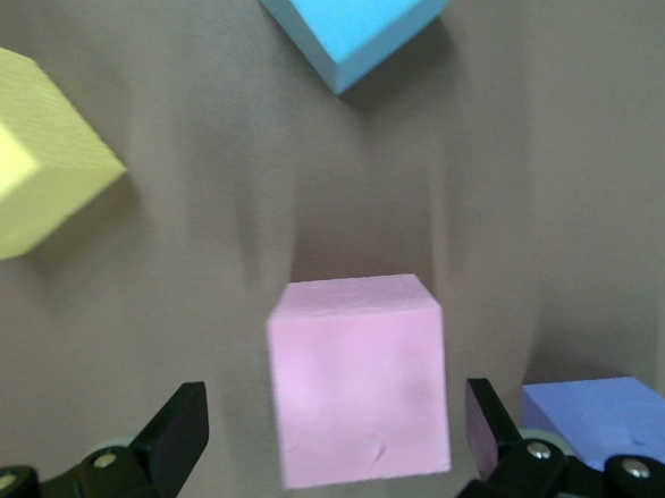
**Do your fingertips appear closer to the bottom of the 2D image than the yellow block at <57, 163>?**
Yes.

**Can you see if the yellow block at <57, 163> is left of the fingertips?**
Yes.

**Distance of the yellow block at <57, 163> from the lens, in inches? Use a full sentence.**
The estimated depth of the yellow block at <57, 163> from the camera is 5.9 inches.

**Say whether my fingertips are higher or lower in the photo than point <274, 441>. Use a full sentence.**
In the photo, the fingertips appear higher than point <274, 441>.

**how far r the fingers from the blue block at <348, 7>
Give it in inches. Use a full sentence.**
The distance from the fingertips to the blue block at <348, 7> is 5.2 inches.

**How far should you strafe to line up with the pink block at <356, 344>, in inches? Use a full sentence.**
Taken left-right from the claw, the pink block at <356, 344> is located 0.3 inches to the right.

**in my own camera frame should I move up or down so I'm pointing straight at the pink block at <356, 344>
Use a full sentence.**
In this camera frame, the fingers aim at the pink block at <356, 344> once they move up.

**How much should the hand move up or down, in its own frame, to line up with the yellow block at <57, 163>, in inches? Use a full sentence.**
The gripper-frame vertical offset from the gripper line to the yellow block at <57, 163> comes out to 3.3 inches up.

